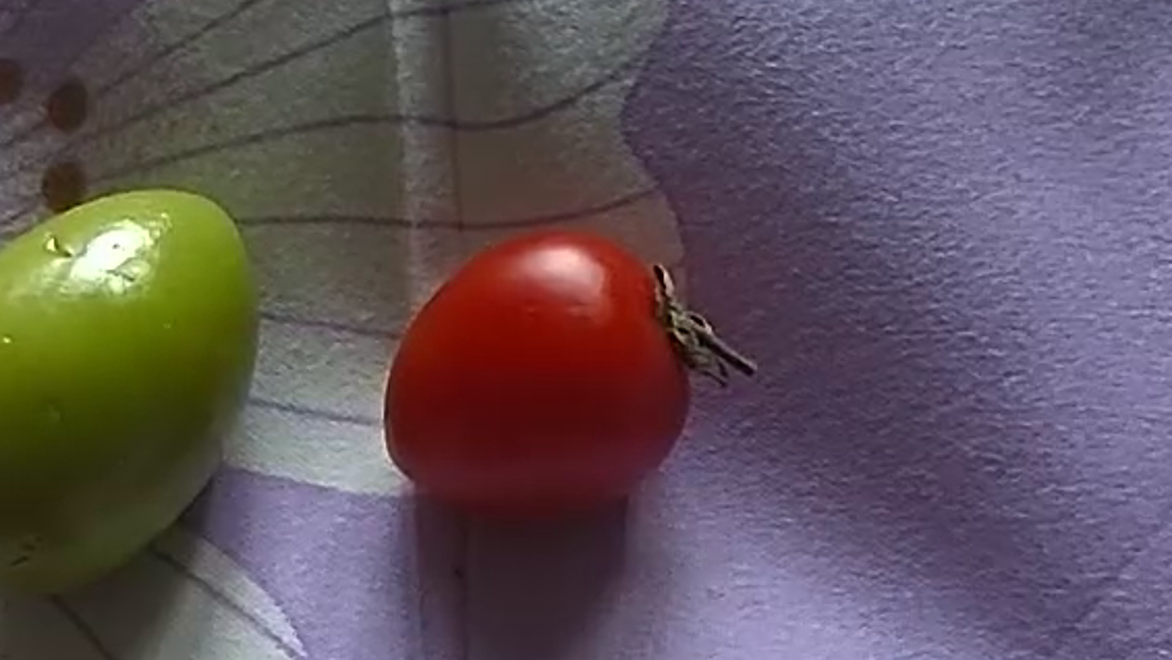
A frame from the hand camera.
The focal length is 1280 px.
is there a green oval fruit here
Yes.
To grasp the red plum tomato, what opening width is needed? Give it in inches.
Roughly 1.3 in.
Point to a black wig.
I can't see the black wig here.
